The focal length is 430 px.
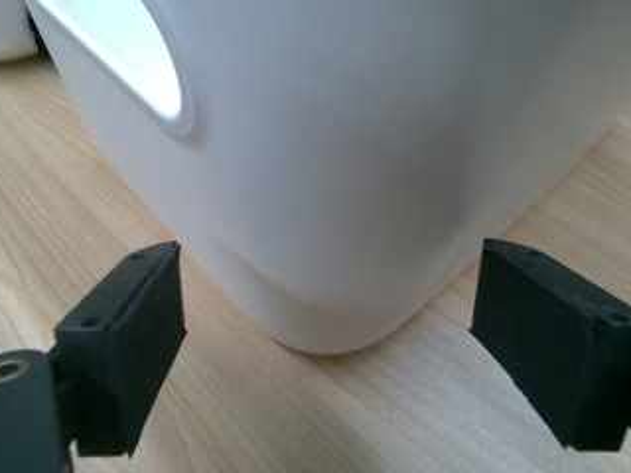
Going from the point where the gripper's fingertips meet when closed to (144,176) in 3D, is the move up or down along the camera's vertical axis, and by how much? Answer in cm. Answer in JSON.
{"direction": "up", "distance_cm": 2.8}

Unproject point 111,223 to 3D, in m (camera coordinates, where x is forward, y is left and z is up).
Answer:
(0.177, 0.087, 0.005)

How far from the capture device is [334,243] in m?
0.097

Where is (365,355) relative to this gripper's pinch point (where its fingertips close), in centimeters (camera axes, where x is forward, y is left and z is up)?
(4.1, -1.5, -3.6)

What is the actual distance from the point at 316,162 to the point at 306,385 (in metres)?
0.092

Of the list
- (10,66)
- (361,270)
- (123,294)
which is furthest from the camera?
(10,66)

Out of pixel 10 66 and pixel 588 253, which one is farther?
pixel 10 66

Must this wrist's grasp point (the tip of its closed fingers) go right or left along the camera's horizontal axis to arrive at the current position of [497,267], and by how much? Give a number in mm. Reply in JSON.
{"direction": "right", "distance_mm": 35}

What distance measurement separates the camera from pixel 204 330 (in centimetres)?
15.4

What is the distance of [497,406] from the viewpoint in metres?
0.148

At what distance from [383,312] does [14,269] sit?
14.2cm

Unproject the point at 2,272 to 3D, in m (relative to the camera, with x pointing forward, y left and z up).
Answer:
(0.159, 0.121, -0.014)

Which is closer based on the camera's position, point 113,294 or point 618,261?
point 113,294

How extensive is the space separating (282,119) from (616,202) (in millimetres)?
200

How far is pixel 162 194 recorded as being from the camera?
0.140m

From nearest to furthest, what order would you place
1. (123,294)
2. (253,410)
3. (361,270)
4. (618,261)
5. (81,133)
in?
(123,294) < (361,270) < (253,410) < (618,261) < (81,133)

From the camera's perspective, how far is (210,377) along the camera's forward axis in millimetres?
144

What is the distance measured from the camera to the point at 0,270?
0.523ft

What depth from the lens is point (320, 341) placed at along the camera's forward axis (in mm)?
135

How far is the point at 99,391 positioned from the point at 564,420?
77 mm

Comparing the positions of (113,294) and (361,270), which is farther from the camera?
(361,270)

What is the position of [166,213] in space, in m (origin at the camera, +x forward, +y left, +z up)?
(0.163, 0.058, 0.009)

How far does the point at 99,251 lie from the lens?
169 mm

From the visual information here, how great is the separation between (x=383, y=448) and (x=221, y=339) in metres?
0.065

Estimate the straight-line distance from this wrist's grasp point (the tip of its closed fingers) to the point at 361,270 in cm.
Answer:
1.1

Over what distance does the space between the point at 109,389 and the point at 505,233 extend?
173 millimetres

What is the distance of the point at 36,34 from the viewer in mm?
238
